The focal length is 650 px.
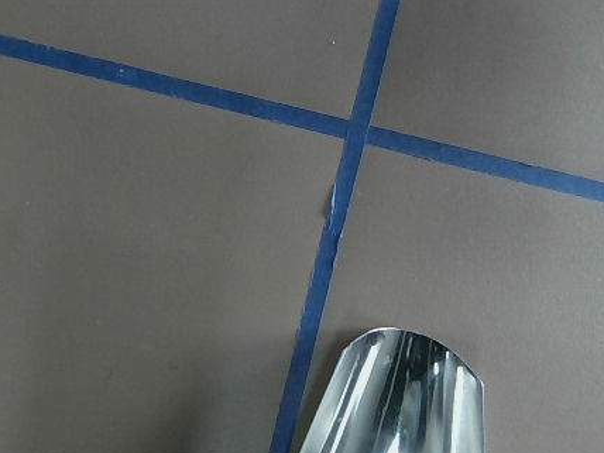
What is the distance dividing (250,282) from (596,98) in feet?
0.663

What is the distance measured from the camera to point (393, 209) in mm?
333

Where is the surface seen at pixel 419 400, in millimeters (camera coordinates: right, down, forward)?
(58, 85, 319)

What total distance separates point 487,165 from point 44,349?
0.243 meters

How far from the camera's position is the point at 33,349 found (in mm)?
331

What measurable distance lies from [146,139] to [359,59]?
11.5 cm

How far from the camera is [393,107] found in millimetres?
333

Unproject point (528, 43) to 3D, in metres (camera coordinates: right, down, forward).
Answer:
(0.117, -0.095, 0.333)

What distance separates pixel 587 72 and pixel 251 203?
18.6 cm

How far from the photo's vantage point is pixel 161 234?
0.332 meters

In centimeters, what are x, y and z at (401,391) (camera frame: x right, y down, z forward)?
(4.9, 8.1, 31.9)

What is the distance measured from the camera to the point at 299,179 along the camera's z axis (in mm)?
332

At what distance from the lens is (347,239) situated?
1.093ft

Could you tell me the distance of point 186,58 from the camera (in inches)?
13.03

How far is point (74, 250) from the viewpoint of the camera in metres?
0.331

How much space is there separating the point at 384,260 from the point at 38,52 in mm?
204

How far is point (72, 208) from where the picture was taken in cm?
33.1

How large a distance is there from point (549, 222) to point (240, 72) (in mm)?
176
